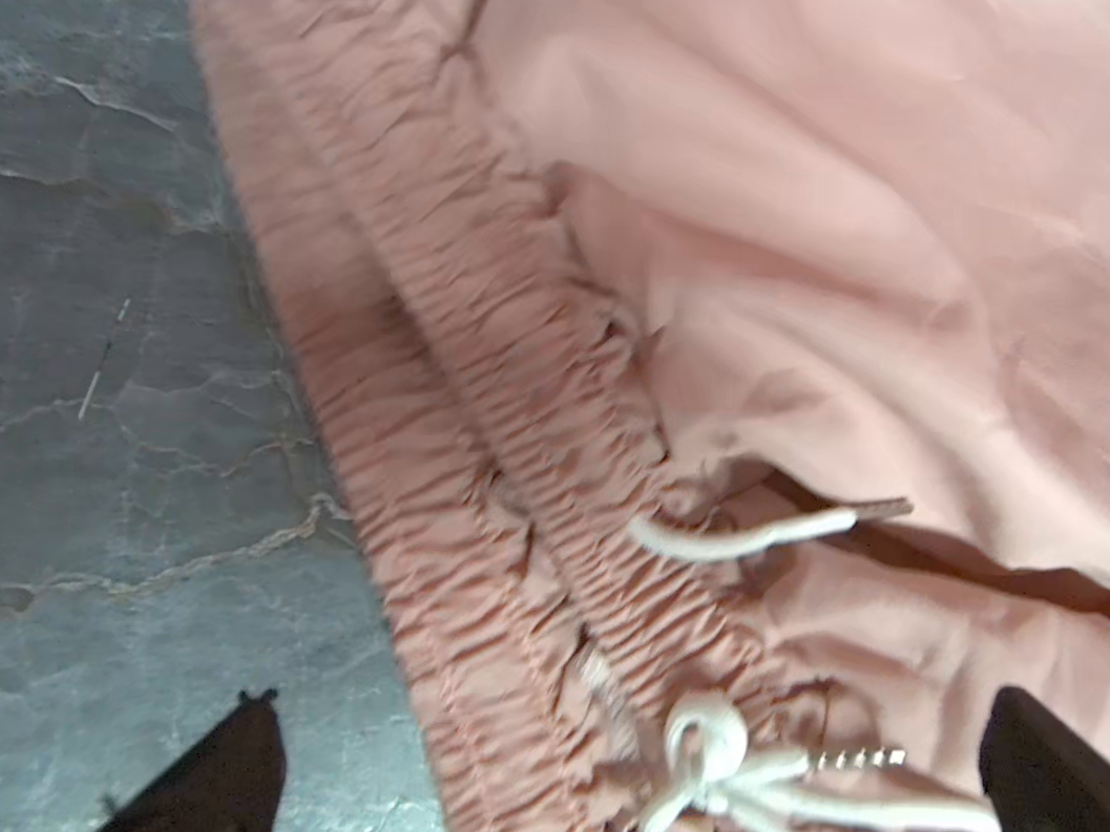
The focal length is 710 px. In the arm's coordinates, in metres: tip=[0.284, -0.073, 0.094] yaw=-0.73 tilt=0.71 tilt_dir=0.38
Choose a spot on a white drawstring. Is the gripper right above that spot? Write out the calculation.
White drawstring: at (729, 782)
Spot straight below the gripper: (521, 627)
Error right in the picture ≈ 0.043 m
Error up in the picture ≈ -0.030 m
Picture right, in the arm's axes = (cos(yaw), sin(yaw)) = (cos(-0.73), sin(-0.73)) = (0.745, -0.667)
Picture up, in the arm's axes = (-sin(yaw), cos(yaw)) = (0.667, 0.745)
Move = error right * picture right + error up * picture up = 0.043 * (0.745, -0.667) + (-0.030) * (0.667, 0.745) = (0.012, -0.051) m
Goal = tip + move = (0.284, -0.073) + (0.012, -0.051) = (0.296, -0.124) m
Length of the move = sqrt(0.012^2 + (-0.051)^2) = 0.052 m
Lined up (within 0.02 m)? 0.052 >= 0.02, so no
